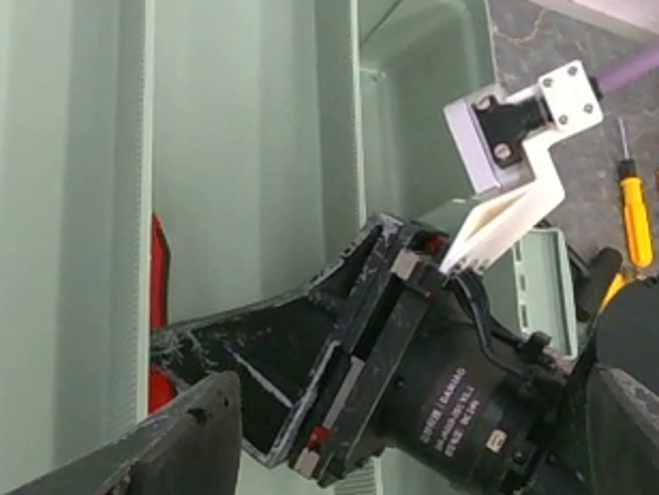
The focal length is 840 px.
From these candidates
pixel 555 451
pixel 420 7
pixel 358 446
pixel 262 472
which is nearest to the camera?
pixel 555 451

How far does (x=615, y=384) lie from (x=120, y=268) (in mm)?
199

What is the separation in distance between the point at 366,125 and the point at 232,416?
503 mm

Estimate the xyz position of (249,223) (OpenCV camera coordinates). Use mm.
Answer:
(-38, -11, 419)

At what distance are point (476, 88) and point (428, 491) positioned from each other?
27.2cm

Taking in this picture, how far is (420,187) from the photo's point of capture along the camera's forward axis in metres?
0.604

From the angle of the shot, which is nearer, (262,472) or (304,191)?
(262,472)

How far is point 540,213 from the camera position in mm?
300

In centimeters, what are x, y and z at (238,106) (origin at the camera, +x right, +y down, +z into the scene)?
(-4.5, -7.2, 43.7)

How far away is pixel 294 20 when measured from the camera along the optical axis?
18.46 inches

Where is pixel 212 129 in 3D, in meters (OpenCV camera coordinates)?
(-0.057, -0.058, 0.427)

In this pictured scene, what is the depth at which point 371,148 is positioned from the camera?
2.052 ft

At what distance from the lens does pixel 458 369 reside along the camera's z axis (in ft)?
0.919

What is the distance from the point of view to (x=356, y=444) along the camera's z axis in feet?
0.951

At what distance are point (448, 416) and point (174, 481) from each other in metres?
0.183

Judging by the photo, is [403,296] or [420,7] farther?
[420,7]

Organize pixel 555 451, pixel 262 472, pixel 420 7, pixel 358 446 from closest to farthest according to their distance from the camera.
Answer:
pixel 555 451 → pixel 358 446 → pixel 262 472 → pixel 420 7

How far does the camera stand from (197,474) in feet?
0.401

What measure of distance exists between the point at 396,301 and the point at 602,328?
83mm

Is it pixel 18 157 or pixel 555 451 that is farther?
pixel 18 157

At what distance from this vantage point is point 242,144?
432mm

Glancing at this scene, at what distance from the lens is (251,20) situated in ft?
1.499

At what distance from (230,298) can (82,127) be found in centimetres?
11.4
